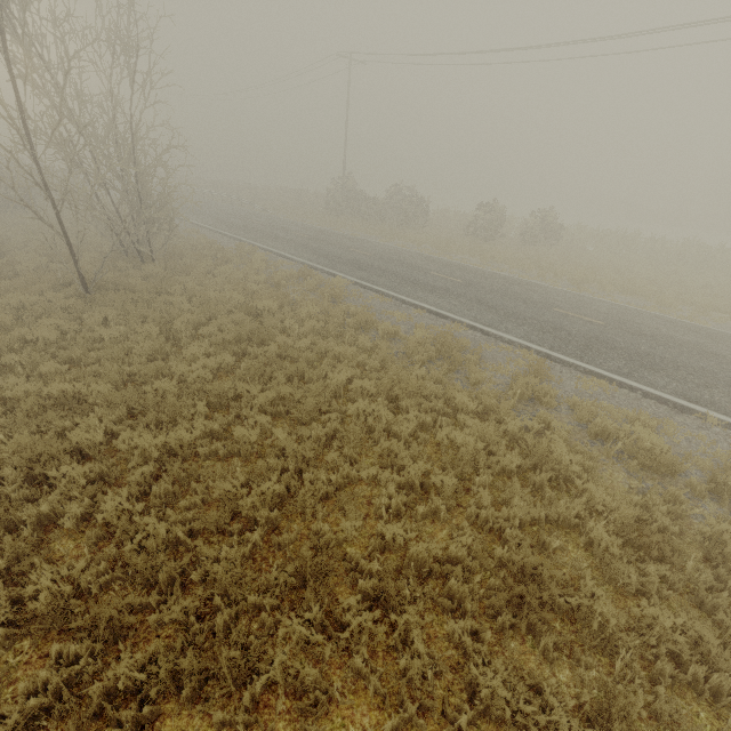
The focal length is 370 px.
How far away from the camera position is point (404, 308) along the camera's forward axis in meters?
13.6

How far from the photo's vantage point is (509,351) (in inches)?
426

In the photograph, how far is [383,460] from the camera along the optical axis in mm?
6621

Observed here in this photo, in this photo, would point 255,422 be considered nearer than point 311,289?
Yes

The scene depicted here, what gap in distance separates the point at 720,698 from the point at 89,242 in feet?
82.7

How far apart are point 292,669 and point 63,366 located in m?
8.26

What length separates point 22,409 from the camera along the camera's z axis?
736 cm

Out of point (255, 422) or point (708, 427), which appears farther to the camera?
point (708, 427)

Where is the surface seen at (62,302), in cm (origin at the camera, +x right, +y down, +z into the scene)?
(-969, -203, 1168)

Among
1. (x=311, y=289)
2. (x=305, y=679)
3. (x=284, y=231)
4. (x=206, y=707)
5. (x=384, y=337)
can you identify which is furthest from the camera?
(x=284, y=231)

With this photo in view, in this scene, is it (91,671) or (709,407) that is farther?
(709,407)

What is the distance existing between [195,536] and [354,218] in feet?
99.1

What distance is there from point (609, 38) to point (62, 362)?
27.0m

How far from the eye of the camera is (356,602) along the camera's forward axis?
4602mm

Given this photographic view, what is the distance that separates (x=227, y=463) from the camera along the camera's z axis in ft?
21.5

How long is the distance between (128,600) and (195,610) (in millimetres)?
749

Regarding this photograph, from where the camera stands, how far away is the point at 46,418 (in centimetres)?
674

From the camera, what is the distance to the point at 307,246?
21.1m

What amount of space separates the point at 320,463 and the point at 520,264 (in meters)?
17.9

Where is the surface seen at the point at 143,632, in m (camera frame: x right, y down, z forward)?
(-2.57, 3.09, 4.23)

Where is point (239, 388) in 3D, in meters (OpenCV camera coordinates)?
(-2.68, 0.50, 7.77)

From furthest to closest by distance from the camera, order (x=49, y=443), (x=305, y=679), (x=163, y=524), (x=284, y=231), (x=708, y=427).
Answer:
(x=284, y=231), (x=708, y=427), (x=49, y=443), (x=163, y=524), (x=305, y=679)

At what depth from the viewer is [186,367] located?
848 centimetres
